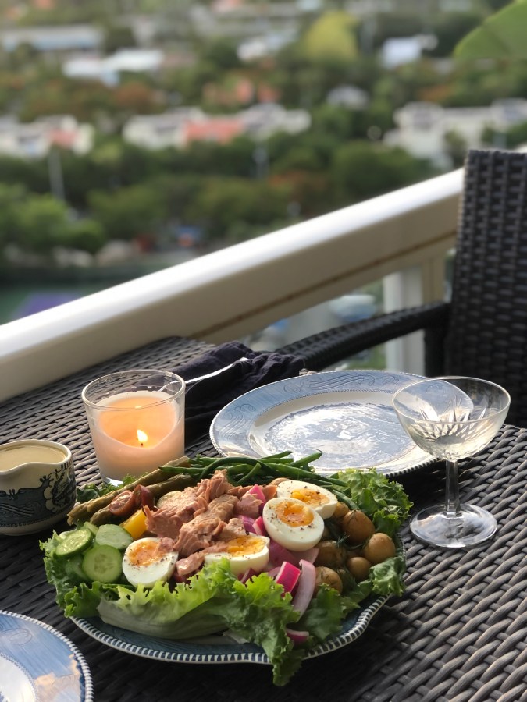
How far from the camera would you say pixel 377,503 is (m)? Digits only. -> 1.08
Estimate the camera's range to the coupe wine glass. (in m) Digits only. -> 1.11
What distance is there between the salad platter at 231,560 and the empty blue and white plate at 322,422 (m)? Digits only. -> 0.34
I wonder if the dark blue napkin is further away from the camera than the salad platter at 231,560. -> Yes
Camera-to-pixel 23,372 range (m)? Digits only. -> 1.48
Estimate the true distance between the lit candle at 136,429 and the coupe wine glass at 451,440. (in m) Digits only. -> 0.29
